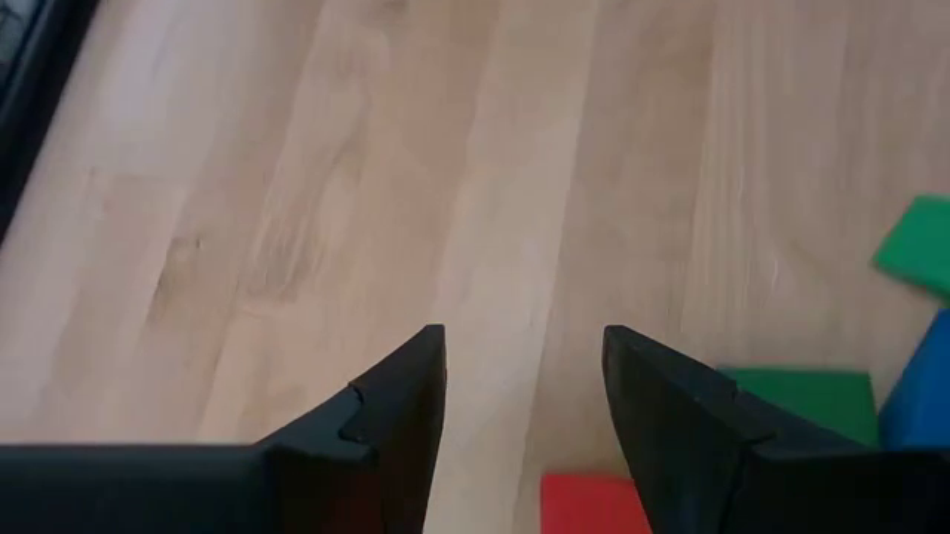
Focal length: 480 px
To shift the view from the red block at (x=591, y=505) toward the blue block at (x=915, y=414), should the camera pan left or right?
Right.
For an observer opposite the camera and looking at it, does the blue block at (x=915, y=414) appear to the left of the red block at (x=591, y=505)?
Yes.
